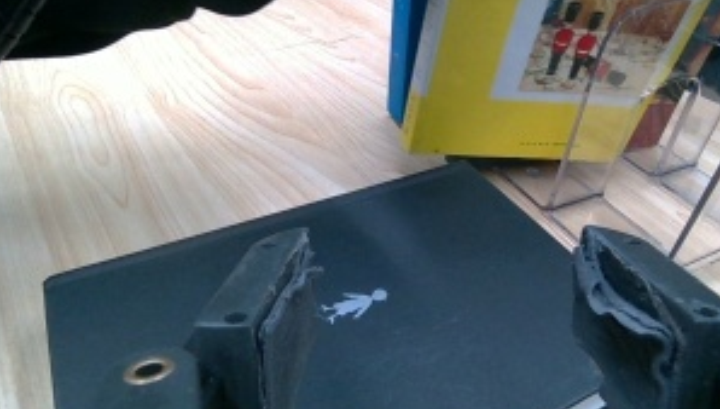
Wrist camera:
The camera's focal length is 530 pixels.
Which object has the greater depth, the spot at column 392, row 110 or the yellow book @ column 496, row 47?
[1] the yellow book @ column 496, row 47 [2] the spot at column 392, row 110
2
